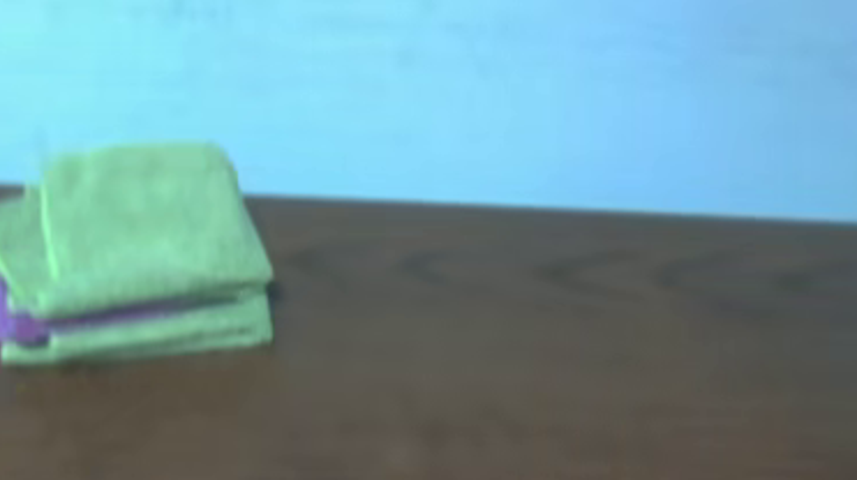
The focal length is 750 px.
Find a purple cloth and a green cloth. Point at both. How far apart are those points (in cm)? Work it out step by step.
Purple cloth: pixel (8, 326), depth ≈ 44.5 cm
Green cloth: pixel (125, 234), depth ≈ 47.1 cm
Offset in the image plane ≈ 8.4 cm
Depth offset = 47.1 - 44.5 = 2.6 cm
Distance = √(offset in the image plane² + depth offset²) = √(8.4² + 2.6²) = 8.8 cm
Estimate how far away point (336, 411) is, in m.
0.45
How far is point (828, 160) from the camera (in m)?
0.68
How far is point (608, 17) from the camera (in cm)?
61.0
